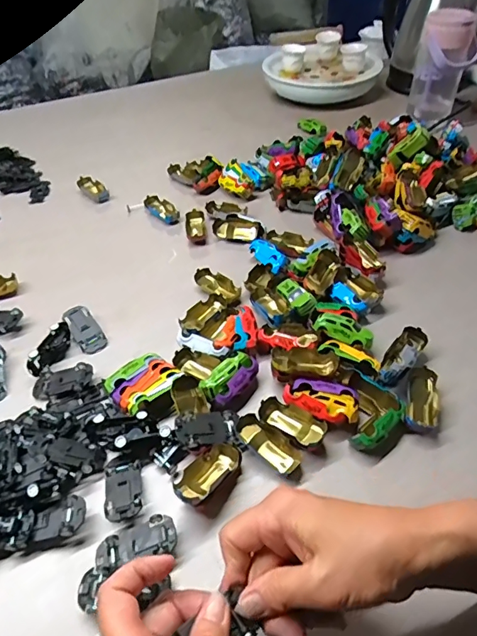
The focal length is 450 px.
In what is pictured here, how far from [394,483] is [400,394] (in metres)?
0.09

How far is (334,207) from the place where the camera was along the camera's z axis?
0.62 metres

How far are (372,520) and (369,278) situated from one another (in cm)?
33.9

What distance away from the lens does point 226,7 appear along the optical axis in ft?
6.87

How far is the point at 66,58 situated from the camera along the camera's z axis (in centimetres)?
205.7

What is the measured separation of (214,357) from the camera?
47.8cm

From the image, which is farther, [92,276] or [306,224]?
[306,224]

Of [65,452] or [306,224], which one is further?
[306,224]

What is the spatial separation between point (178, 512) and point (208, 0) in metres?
2.35

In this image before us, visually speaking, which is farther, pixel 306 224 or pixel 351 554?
pixel 306 224

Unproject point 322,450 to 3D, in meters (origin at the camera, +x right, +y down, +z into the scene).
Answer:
(0.077, 0.122, 0.421)

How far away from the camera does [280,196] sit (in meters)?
0.69

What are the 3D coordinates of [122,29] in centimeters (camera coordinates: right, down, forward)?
(-55.8, -139.3, 218.4)

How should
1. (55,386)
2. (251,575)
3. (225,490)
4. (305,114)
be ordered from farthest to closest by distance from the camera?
(305,114)
(55,386)
(225,490)
(251,575)

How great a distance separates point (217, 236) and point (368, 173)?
0.24 meters

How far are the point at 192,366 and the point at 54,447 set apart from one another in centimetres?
15.5

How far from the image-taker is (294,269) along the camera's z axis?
22.01 inches

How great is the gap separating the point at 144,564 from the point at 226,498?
0.393 ft

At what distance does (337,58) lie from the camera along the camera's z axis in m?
0.98

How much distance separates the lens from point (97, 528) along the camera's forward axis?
380 mm

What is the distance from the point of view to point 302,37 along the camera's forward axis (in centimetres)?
192.5

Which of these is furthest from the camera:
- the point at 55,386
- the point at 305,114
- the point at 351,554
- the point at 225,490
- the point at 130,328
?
the point at 305,114

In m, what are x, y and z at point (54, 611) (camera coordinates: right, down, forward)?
(-0.136, 0.217, 0.342)
